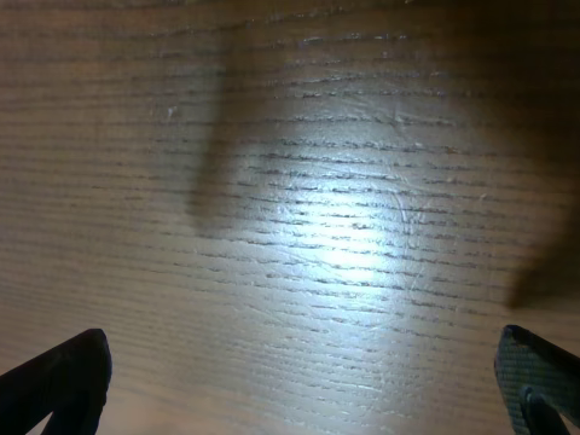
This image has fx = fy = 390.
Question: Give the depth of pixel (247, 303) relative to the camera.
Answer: approximately 12.8 cm

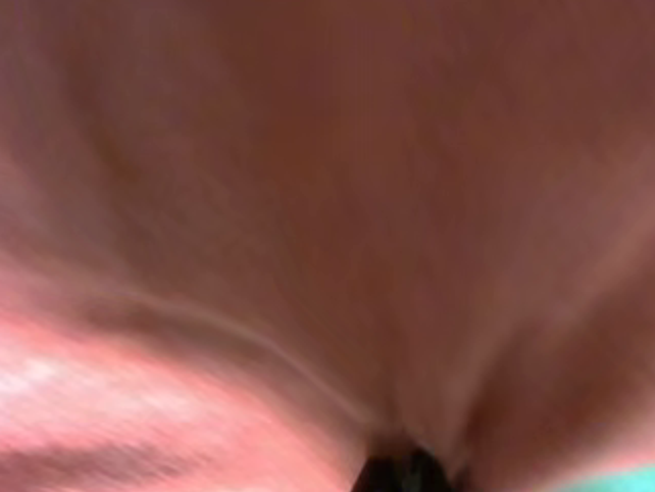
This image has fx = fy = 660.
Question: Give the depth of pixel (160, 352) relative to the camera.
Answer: approximately 9.0 cm

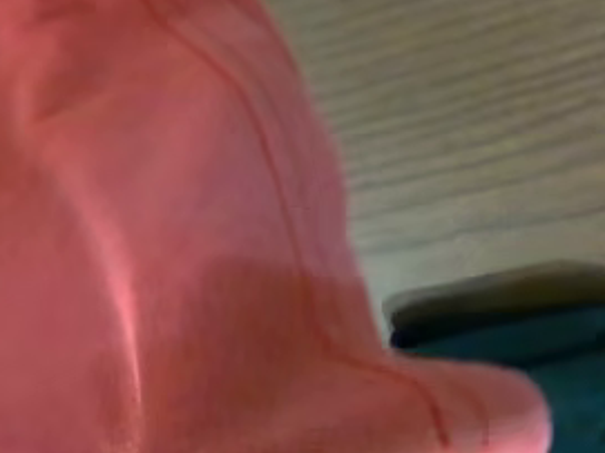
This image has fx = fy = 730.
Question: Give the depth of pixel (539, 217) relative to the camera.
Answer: approximately 25.5 cm

